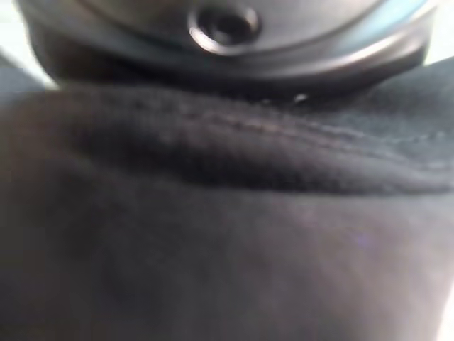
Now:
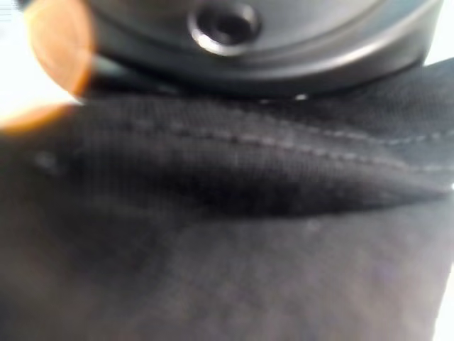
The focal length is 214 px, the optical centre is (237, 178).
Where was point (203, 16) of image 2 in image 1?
on the gripper
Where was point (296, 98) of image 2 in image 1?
on the gripper
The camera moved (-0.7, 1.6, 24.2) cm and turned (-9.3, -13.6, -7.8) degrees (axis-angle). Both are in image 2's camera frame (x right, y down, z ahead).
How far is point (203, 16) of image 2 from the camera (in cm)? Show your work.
Match in image 1: it moves with the camera, so can't triangulate
Estimated depth ~ 4.5 cm
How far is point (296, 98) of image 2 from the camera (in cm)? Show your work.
Match in image 1: it moves with the camera, so can't triangulate
Estimated depth ~ 5.9 cm
